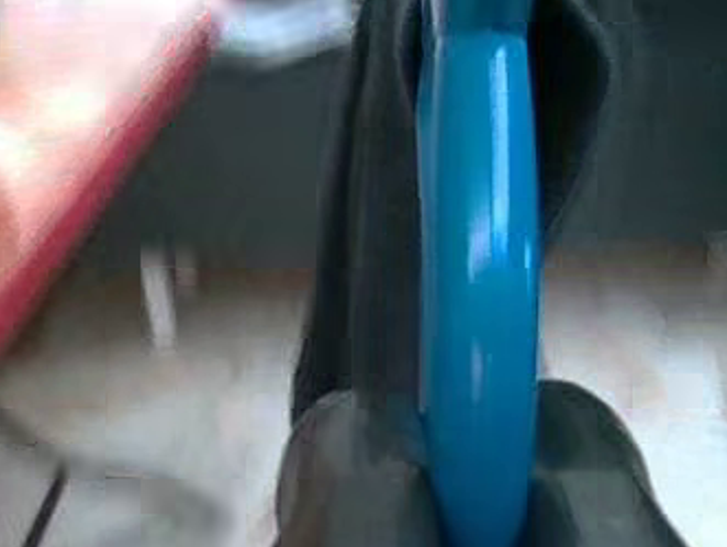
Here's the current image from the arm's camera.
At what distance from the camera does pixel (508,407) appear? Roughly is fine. 0.07 m
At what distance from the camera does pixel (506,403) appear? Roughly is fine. 0.07 m
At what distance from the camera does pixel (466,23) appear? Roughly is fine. 0.09 m
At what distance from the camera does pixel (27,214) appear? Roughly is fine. 0.37 m
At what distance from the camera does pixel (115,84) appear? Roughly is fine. 0.54 m
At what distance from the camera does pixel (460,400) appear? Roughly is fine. 0.07 m
